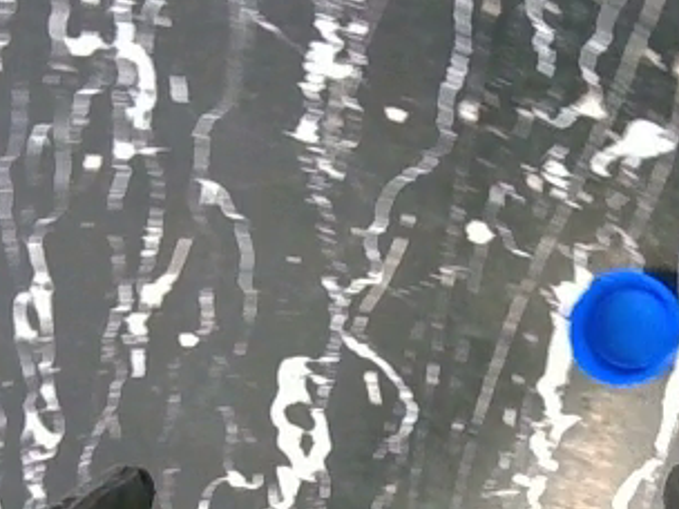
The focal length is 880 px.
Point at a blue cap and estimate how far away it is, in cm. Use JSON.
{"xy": [628, 320], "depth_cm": 24.0}
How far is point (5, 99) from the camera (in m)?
0.394
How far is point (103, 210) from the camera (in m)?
0.365
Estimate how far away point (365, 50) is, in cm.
28.3
